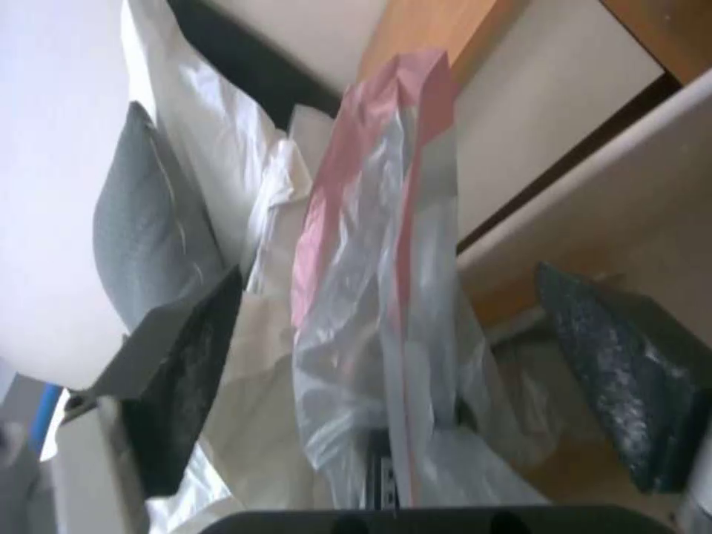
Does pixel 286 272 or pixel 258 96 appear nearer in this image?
pixel 286 272

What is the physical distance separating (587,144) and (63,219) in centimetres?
163.6

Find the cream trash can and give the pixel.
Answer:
(630, 185)

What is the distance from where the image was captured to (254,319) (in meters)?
0.452

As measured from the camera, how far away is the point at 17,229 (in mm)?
1363

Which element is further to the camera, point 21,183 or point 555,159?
point 21,183

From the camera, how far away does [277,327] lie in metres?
0.466

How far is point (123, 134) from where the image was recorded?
637 mm

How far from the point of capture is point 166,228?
621 mm

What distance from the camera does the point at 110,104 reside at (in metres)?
0.899

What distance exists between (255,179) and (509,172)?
45.8cm

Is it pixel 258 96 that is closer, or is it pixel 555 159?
pixel 555 159

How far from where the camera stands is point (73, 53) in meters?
0.814

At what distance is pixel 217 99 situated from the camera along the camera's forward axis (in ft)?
2.218

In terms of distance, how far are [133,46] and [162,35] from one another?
0.174 ft

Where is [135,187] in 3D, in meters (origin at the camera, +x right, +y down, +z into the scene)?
(-0.387, -0.104, 0.624)

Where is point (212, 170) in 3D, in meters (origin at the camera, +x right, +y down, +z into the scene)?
(-0.276, -0.138, 0.686)

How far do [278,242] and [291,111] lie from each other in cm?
26.5
